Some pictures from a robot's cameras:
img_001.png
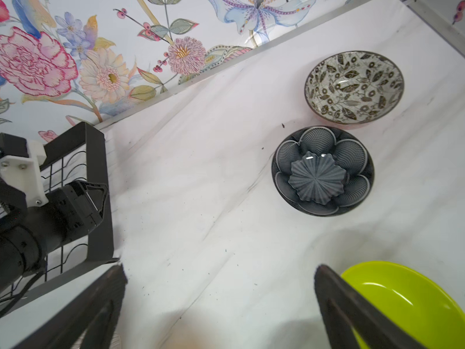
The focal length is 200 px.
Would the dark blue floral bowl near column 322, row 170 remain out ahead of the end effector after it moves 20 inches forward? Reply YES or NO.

NO

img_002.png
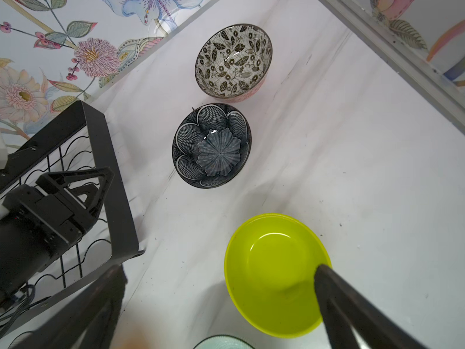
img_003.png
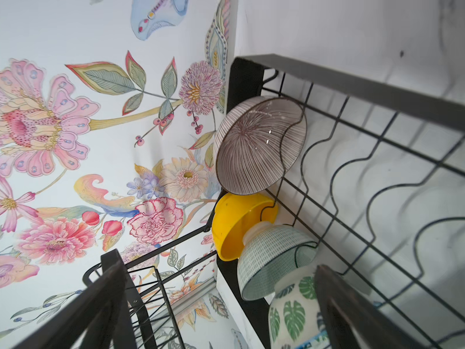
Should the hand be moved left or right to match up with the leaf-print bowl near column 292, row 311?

right

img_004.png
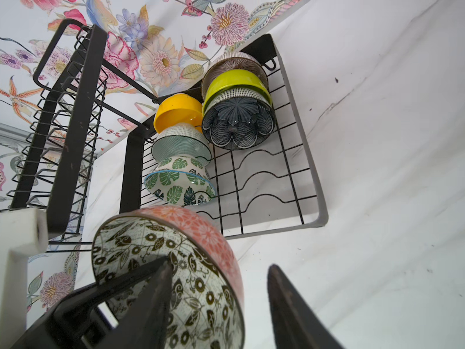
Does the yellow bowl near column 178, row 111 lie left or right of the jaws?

left

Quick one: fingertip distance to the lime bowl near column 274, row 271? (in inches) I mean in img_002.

7.3

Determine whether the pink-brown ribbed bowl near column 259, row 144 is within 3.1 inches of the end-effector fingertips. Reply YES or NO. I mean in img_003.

NO

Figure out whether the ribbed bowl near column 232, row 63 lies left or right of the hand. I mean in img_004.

right

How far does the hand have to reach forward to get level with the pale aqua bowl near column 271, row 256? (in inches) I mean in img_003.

3.3

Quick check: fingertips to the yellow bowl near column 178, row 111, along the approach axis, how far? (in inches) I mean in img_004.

11.8

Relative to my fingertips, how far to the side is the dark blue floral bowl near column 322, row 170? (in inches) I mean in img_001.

right 6.2

